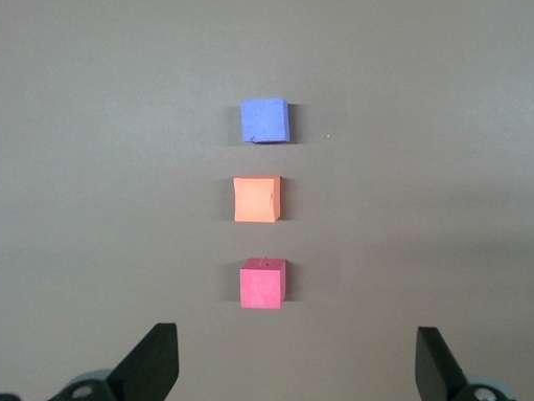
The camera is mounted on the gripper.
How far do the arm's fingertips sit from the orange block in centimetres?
42.9cm
